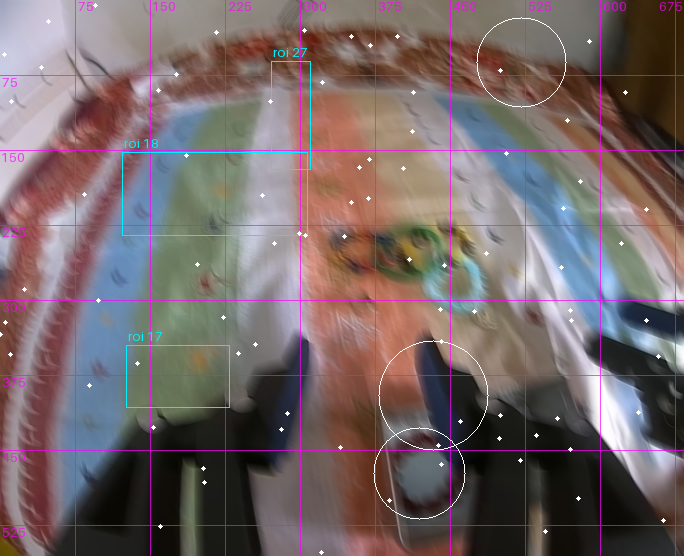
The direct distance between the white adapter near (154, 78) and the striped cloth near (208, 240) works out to 74.9 cm.
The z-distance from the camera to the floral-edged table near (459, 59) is 69.4 cm.
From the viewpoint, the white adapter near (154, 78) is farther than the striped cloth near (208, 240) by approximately 31.1 cm.
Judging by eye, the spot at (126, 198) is 38.0 cm from the camera.
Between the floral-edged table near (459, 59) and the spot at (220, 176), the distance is 77.7 cm.
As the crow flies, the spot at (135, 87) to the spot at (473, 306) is 101.0 cm.
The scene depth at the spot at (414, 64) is 68.4 cm.
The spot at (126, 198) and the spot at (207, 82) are 45.9 cm apart.
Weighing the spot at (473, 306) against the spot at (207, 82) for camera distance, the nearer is the spot at (473, 306).
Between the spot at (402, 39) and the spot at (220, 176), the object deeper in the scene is the spot at (402, 39).
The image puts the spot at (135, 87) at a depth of 62.3 cm.
